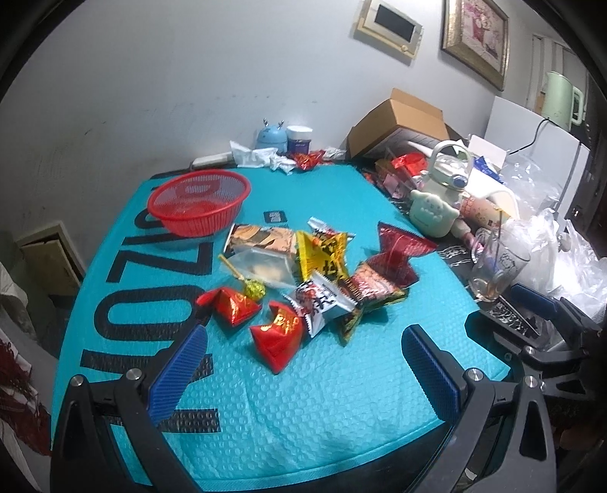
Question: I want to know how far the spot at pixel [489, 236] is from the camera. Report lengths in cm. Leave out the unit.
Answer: 30

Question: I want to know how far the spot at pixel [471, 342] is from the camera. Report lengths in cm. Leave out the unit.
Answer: 24

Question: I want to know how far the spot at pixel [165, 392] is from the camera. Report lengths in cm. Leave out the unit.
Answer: 6

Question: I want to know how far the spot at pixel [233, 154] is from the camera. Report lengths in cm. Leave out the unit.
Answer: 56

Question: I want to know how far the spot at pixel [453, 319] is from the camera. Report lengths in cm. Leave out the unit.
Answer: 27

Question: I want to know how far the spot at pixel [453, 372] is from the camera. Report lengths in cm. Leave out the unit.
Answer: 6

